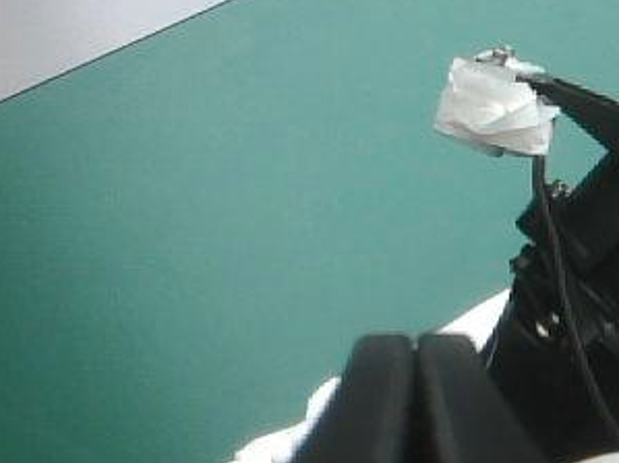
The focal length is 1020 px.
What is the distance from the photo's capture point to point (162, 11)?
6.087ft

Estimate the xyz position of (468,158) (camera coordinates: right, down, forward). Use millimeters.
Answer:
(96, -44, 610)

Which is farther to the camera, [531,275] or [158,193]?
[158,193]

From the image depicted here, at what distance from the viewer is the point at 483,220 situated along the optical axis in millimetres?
588

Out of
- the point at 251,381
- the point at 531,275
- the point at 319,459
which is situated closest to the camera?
the point at 319,459

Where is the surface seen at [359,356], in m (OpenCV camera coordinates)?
(0.005, 0.013, 0.110)

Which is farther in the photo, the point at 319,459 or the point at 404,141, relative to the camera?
the point at 404,141

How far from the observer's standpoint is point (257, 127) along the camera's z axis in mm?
647

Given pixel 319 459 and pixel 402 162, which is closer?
pixel 319 459

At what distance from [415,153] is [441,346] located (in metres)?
0.51

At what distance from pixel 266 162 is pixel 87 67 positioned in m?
0.15

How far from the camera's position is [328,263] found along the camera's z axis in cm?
58.9

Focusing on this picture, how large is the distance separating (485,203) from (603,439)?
0.23 meters

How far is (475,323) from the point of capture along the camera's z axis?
1.774 feet

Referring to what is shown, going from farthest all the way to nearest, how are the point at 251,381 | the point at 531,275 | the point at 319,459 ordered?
the point at 251,381, the point at 531,275, the point at 319,459

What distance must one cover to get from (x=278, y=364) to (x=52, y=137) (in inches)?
8.68

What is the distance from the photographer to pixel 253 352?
1.865ft

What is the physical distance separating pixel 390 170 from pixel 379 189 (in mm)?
14

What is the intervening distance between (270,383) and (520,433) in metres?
0.47

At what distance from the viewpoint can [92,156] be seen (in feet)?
2.14

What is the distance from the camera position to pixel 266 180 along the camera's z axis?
625 mm

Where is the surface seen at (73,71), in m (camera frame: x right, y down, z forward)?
(-0.154, -0.107, 0.688)

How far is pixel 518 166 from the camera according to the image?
0.60 meters
